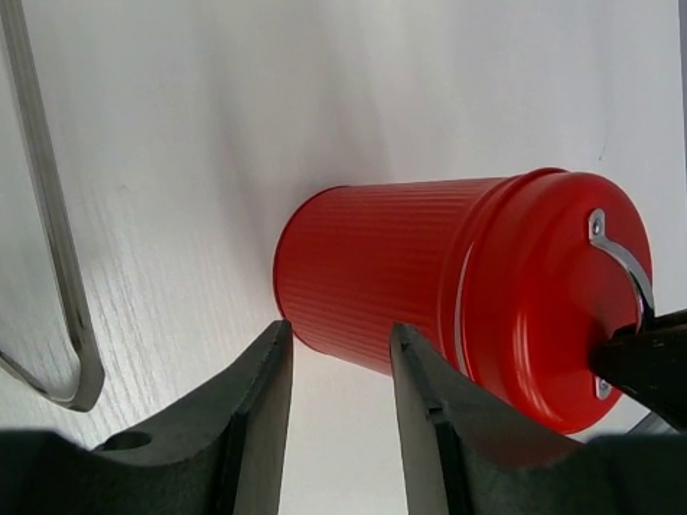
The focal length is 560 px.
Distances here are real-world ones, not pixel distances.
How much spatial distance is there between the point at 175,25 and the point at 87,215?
0.337ft

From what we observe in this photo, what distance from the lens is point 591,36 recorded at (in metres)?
0.493

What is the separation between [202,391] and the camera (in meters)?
0.096

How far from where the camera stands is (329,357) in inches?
13.67

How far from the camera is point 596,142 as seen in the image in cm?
51.0

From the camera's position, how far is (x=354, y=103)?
0.345 m

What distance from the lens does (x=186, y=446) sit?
0.070 m

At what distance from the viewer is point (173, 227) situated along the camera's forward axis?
284 mm

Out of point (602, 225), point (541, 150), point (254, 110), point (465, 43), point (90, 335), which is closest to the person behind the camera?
point (602, 225)

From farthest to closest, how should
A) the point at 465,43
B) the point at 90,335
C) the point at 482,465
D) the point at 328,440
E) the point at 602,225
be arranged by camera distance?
the point at 465,43, the point at 328,440, the point at 90,335, the point at 602,225, the point at 482,465

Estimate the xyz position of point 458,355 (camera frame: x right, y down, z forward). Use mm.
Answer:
(43, 36, 207)

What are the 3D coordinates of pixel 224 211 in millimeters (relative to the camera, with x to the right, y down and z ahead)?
(-63, -24, 300)

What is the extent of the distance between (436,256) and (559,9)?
34.8 cm

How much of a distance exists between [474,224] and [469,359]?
0.167 feet

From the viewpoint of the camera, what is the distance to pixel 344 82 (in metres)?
0.339

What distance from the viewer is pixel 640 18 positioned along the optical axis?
1.776ft

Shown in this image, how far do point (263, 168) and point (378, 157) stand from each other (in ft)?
0.273

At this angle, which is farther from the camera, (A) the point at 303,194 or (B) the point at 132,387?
(A) the point at 303,194

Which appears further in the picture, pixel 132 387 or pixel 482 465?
pixel 132 387

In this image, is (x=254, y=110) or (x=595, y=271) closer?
(x=595, y=271)

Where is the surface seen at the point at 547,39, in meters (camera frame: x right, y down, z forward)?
(0.167, -0.178, 0.456)

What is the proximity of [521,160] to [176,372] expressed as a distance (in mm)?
308

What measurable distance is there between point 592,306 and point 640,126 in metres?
0.421
